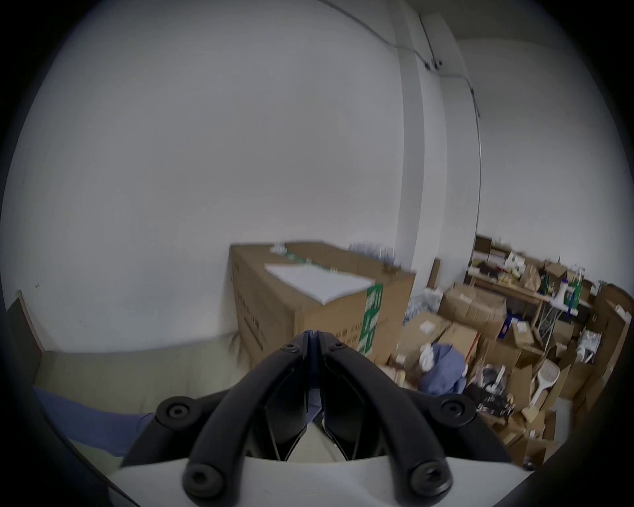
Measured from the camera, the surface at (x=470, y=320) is 92.5cm away.
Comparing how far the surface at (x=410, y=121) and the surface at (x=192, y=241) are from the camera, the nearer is the surface at (x=192, y=241).
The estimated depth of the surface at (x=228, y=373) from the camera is 63.6cm.
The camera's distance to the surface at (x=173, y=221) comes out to 63.2cm.
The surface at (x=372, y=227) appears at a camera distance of 139.5cm.
